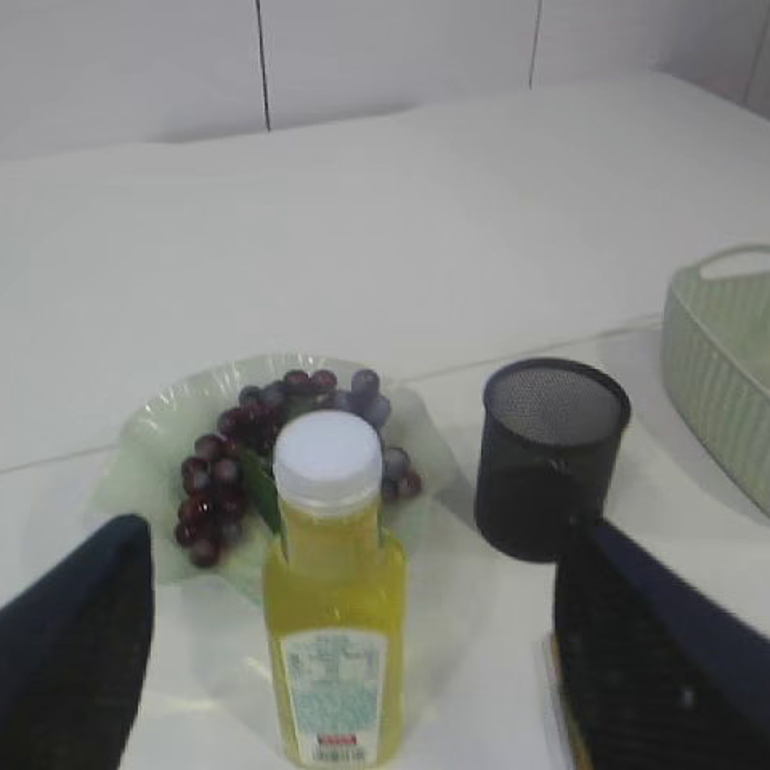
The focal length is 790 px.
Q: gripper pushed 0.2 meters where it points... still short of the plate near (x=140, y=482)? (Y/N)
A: Y.
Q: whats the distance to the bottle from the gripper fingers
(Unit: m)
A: 0.188 meters.
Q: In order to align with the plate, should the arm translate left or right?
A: Left.
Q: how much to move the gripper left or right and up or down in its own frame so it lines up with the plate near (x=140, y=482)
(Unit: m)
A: 0.132 meters left, 0.182 meters down.
